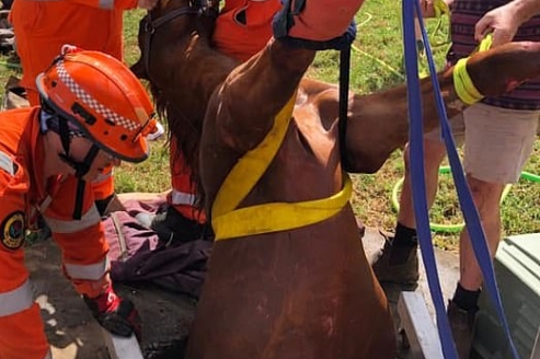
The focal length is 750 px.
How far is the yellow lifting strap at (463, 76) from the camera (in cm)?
195.7
